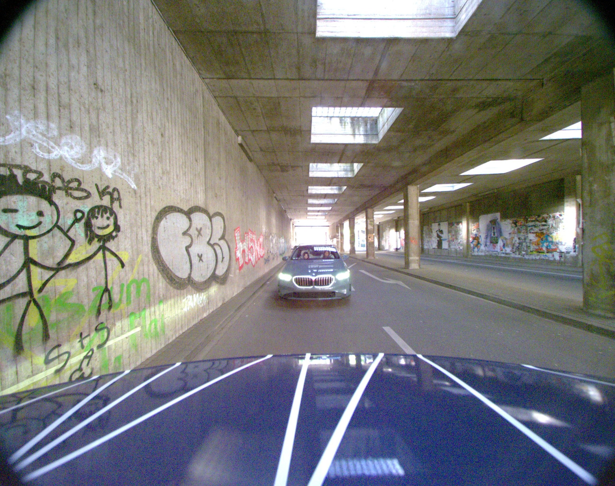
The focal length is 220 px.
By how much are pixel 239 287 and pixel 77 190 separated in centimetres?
509

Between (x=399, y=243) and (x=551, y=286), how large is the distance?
80.9 ft

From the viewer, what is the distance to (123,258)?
2.52m

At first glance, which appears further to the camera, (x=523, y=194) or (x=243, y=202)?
(x=523, y=194)

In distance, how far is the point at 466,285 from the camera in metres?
7.16

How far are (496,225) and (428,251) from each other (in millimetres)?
8915

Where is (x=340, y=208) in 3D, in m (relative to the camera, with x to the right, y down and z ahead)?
(3.12, -3.53, 20.92)

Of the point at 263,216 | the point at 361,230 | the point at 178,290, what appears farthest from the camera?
the point at 361,230

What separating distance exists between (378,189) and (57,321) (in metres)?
13.7

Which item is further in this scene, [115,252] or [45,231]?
[115,252]

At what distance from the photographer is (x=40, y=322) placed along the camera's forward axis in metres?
1.72

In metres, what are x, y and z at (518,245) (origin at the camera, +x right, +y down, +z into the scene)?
(13.24, 0.01, 13.64)

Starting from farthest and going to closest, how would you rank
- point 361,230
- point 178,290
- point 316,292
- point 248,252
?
1. point 361,230
2. point 248,252
3. point 316,292
4. point 178,290

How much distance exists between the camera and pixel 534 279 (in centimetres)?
852

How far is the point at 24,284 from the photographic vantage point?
164 cm

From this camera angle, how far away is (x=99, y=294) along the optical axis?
222 cm

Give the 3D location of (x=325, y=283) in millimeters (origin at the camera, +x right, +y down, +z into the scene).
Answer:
(378, 866, 4902)

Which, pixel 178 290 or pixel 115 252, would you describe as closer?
pixel 115 252

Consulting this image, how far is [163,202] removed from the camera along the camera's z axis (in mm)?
3240

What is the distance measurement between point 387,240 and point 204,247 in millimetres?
35143

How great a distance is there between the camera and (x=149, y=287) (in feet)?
9.55

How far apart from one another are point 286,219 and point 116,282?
20936 millimetres

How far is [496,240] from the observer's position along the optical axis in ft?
49.8
